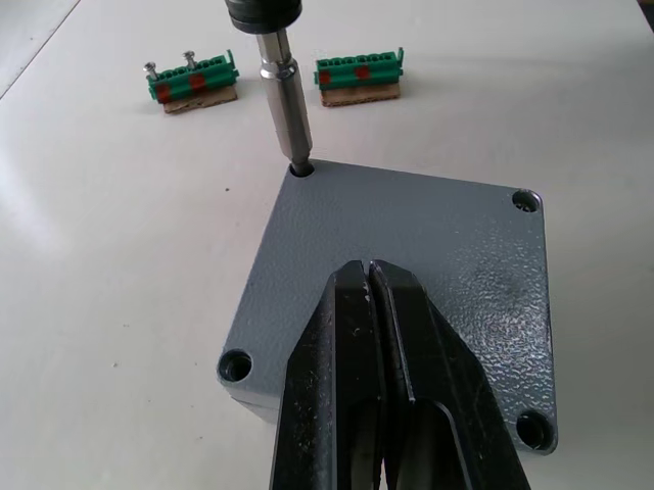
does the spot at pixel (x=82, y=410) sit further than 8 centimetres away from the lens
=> Yes.
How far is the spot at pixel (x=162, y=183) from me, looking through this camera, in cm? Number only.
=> 20.2
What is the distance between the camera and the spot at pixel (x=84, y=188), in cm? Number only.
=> 20.2
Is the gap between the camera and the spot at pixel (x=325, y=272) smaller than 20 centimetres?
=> Yes.
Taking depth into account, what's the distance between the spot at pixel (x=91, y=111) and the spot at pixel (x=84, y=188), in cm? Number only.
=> 5.8
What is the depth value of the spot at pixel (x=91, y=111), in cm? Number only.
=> 23.1
